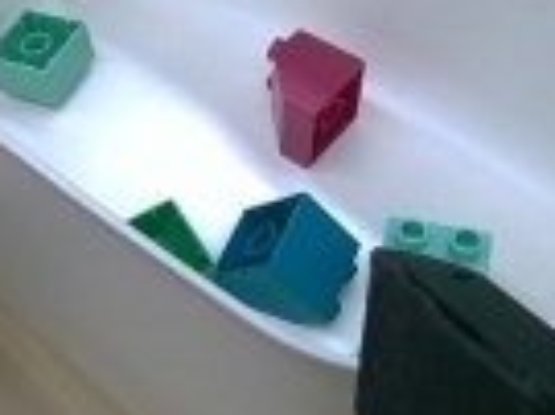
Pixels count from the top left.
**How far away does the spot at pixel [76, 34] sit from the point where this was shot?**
About 0.353 m from the camera.

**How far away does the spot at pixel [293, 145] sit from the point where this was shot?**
About 0.341 m from the camera.

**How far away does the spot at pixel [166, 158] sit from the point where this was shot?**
About 0.349 m from the camera.

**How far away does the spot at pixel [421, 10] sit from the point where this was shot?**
About 0.339 m from the camera.

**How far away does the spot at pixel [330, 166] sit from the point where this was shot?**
About 0.349 m from the camera.

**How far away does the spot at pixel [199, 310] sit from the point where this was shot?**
About 0.157 m from the camera.

